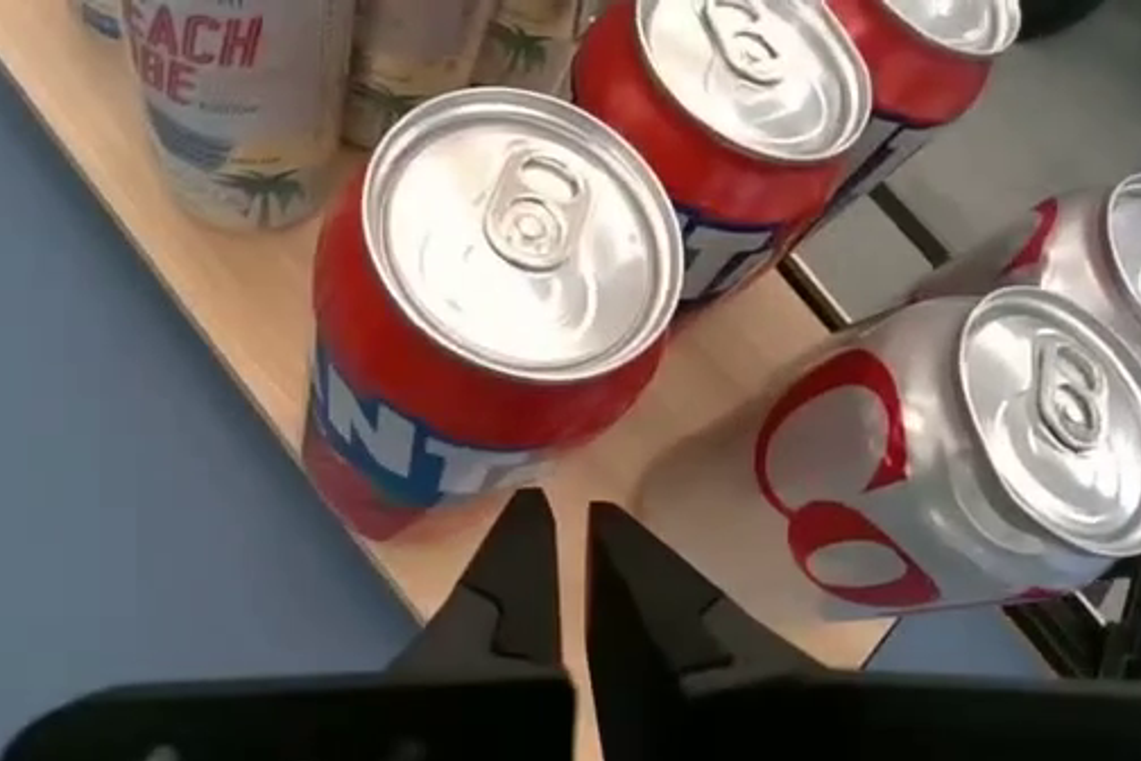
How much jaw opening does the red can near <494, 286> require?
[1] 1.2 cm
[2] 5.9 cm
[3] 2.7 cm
[2] 5.9 cm
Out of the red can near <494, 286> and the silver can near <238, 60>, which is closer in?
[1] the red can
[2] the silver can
[1] the red can
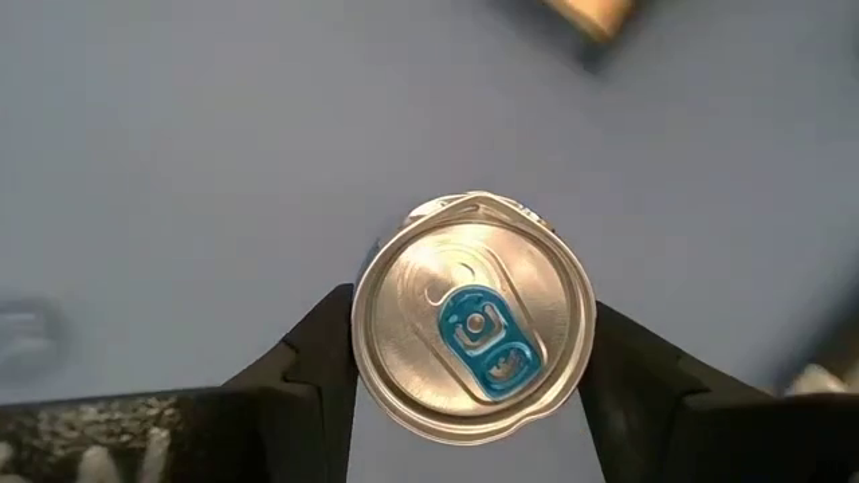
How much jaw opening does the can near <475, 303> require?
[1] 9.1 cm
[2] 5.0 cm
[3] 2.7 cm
[2] 5.0 cm
